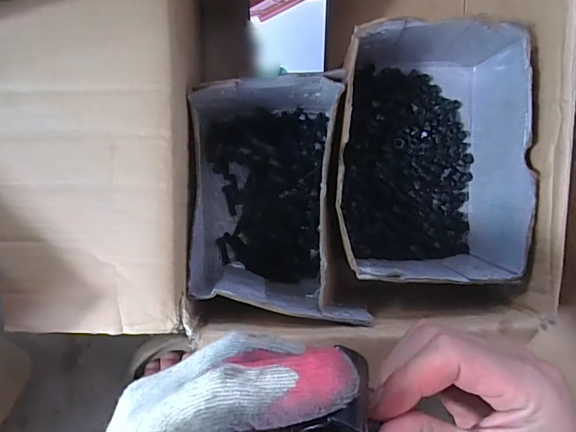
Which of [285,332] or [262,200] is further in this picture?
[262,200]

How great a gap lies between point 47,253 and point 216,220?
0.521 ft

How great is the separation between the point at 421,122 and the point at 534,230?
0.144 m

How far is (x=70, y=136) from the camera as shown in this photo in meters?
0.312

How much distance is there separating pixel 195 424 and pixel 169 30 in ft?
0.851

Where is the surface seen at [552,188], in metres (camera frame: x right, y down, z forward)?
(0.206, -0.022, 0.350)

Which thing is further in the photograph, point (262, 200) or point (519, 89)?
point (262, 200)

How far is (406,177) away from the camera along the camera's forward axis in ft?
1.442

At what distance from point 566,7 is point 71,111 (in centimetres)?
37.6

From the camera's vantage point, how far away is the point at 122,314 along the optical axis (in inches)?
12.66

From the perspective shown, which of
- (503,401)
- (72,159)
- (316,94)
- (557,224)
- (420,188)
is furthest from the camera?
(420,188)

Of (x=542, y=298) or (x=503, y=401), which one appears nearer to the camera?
(x=503, y=401)

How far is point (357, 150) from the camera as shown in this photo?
1.383ft

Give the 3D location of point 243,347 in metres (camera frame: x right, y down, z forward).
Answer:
(-0.021, 0.060, 0.201)

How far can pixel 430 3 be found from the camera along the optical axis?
0.449m

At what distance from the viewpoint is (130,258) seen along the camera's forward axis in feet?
1.037

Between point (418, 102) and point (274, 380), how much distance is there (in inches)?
13.74

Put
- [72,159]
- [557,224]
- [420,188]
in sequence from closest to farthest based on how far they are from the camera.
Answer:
[72,159], [557,224], [420,188]

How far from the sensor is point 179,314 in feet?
1.063

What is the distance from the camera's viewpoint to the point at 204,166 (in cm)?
43.3

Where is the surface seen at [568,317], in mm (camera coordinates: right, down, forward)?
(254, 91, 411)

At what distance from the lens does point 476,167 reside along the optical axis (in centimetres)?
44.6

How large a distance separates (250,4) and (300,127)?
12.2 centimetres
